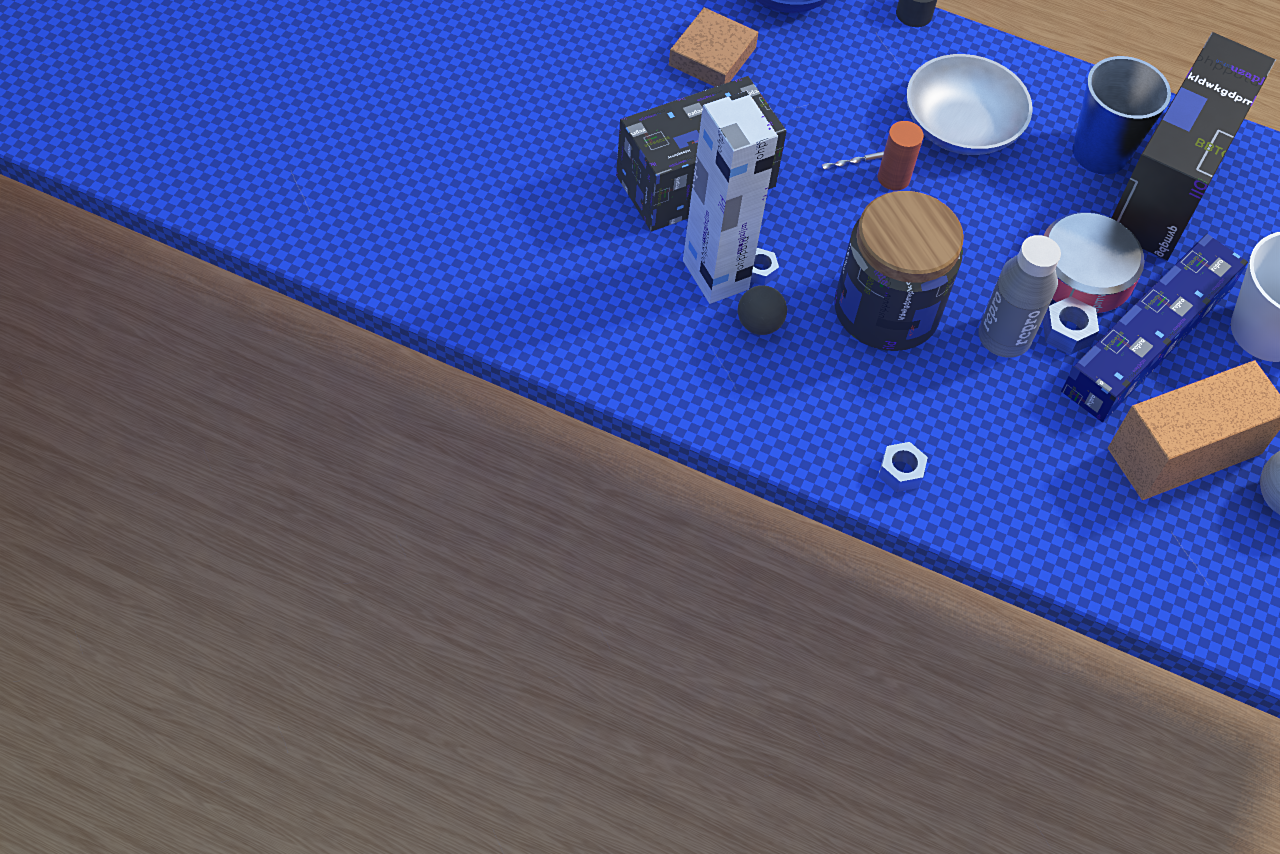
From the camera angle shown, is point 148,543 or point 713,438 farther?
point 148,543

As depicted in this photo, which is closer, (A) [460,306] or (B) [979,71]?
(A) [460,306]

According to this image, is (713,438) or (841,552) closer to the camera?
(713,438)

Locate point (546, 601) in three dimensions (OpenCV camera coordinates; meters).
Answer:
(-0.106, 0.198, 1.877)

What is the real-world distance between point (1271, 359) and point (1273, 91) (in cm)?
115.5

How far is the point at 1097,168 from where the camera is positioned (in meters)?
1.45

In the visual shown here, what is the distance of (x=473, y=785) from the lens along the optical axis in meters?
1.76

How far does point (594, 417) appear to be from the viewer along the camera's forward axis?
1309mm

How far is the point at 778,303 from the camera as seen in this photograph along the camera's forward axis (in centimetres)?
131.5

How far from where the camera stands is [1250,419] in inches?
49.18

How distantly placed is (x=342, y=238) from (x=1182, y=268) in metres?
0.69

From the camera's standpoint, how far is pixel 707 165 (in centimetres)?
125.1

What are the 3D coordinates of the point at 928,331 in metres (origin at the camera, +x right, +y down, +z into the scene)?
(0.231, -0.077, 1.328)

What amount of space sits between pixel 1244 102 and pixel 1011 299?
0.28 metres

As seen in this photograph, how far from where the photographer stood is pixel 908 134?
1.39m

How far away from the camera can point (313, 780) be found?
1.75m

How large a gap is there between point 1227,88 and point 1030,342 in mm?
277

